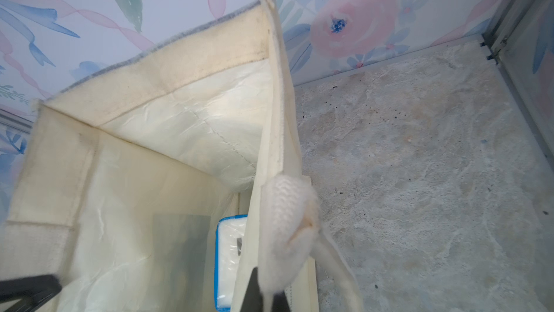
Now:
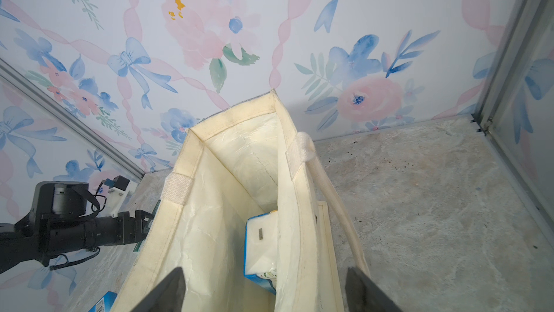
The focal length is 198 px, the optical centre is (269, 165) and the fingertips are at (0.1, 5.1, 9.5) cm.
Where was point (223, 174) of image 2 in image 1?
[154, 179]
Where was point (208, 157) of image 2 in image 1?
[112, 161]
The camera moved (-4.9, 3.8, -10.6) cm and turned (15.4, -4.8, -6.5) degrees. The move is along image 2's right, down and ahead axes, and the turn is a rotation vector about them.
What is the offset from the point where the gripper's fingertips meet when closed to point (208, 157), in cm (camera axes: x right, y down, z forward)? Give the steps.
In image 1: (112, 161)
Lens distortion: small
Without the rotation = (112, 161) rotated by (-15.4, 4.8, 6.5) degrees = (133, 197)
Shift in x = 133 - 208 = -75 px
Pixels from centre = 133 - 269 = -136 px
Depth = (focal length * move right - pixels from centre * move ahead) / shift = (198 * (-4.9) - (-136) * (-10.6)) / (-75) = (-970.2 - 1441.6) / (-75) = -2411.8 / (-75) = 32.2 cm
Right of the camera = (x - centre x) * depth / focal length = (208 - 269) * 32.2 / 198 = -9.9 cm
Down from the camera = (y - centre y) * depth / focal length = (157 - 165) * 32.2 / 198 = -1.3 cm
Offset = (right, down, depth) - fingertips = (-9.9, -1.3, 32.2) - (0.1, 5.1, 9.5) = (-10.0, -6.4, 22.7) cm
Between the fingers? no
